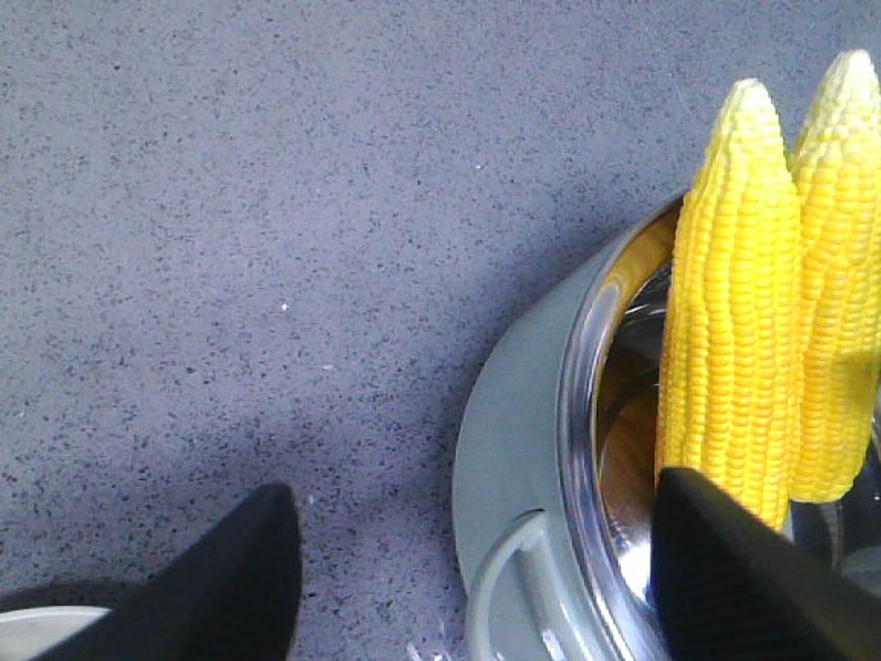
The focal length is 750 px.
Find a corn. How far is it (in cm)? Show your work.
Pixel: (728, 366)
Endpoints: (668, 298), (798, 306)
Size in the image = √((798 − 668)² + (306 − 298)²) = 130 px
Actual size ≈ 4.5 cm
Depth = focal length × actual size / size in the image = 750 × 4.5 / 130 = 26.0 cm
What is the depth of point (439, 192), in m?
0.418
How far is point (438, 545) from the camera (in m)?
0.349
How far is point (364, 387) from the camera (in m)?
0.365
